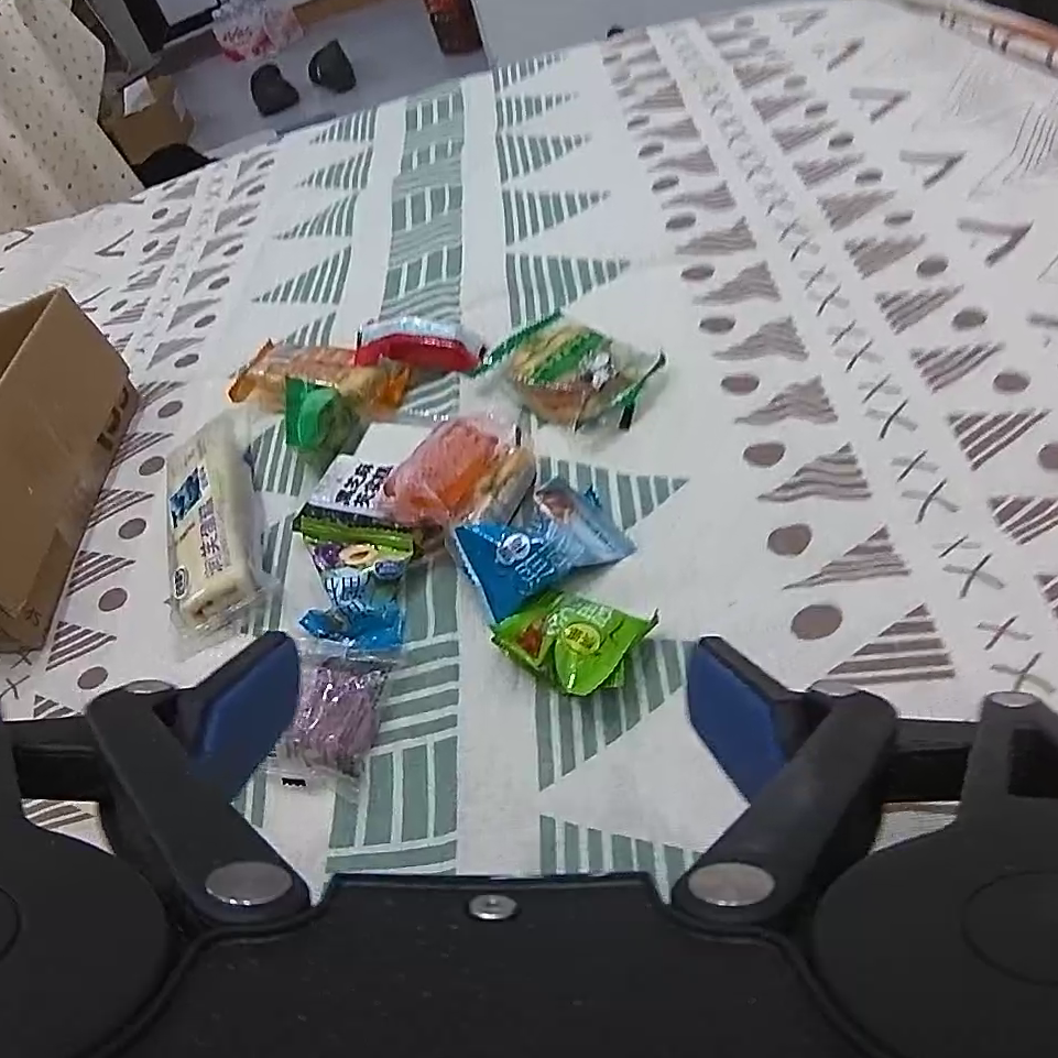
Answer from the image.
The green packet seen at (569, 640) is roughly 3.4 centimeters across.
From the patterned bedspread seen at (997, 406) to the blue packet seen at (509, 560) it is 22.1 centimeters.
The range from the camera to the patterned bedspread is 30.8 centimeters.
